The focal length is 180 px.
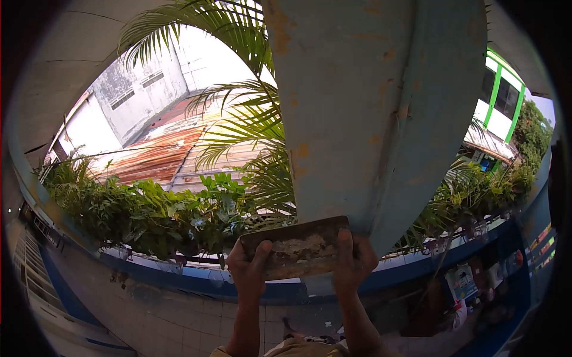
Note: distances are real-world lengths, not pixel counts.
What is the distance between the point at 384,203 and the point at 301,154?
16.3 cm

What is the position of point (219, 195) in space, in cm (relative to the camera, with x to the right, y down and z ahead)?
(-39.0, 5.8, 106.2)

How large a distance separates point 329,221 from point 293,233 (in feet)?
0.21

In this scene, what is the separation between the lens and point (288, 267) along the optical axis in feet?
1.04

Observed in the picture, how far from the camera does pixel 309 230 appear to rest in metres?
0.30

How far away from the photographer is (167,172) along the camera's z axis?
350.6 cm

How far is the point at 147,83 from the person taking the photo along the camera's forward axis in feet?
16.45

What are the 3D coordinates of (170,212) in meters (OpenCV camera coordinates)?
(-0.703, 0.164, 0.975)

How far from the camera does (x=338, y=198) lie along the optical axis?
25.1 cm

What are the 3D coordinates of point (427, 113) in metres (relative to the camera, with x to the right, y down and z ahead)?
(0.159, -0.080, 0.144)

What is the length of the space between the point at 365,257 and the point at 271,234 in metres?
0.17

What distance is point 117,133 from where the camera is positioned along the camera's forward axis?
15.103ft

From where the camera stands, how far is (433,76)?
0.11 meters

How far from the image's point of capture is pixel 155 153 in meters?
4.35

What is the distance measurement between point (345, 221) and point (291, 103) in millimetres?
215

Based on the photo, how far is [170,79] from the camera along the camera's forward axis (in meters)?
6.18
